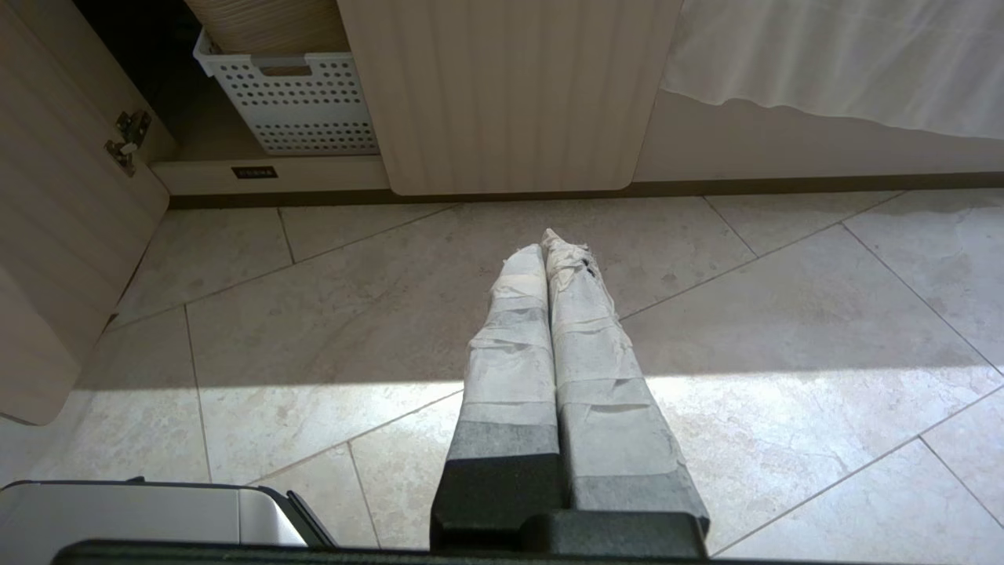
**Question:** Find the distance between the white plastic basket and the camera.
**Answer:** 31.1 inches.

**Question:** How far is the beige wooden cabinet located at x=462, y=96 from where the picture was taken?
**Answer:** 27.6 inches.

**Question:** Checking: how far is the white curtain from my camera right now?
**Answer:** 26.2 inches.

